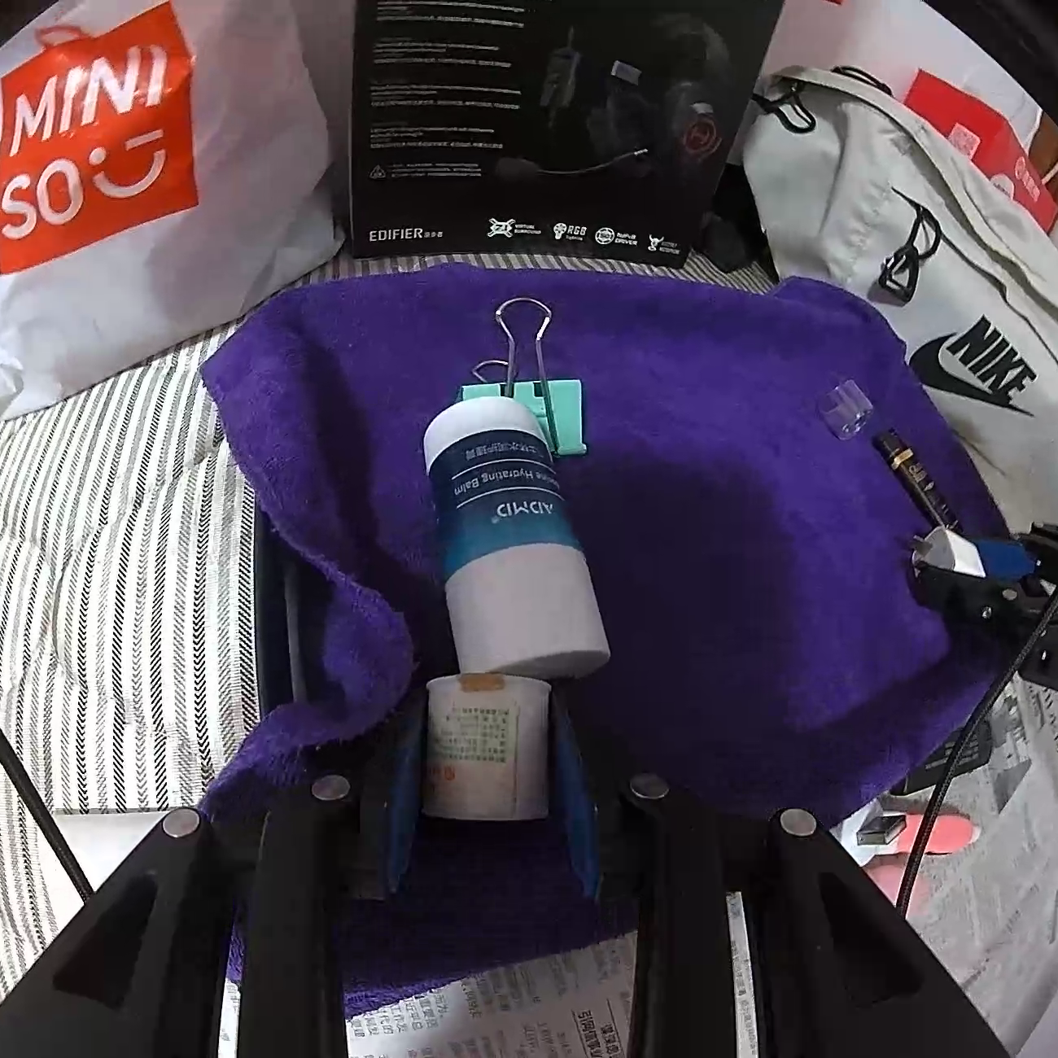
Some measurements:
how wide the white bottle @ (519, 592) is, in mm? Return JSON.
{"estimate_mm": 31}
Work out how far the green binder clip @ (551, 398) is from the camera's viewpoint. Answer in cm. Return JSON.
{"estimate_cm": 15.9}
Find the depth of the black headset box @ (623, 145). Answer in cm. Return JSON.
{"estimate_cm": 18.6}
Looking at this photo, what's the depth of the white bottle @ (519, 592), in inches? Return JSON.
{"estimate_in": 4.2}
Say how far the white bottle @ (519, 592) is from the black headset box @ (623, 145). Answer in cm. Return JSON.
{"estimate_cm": 24.9}
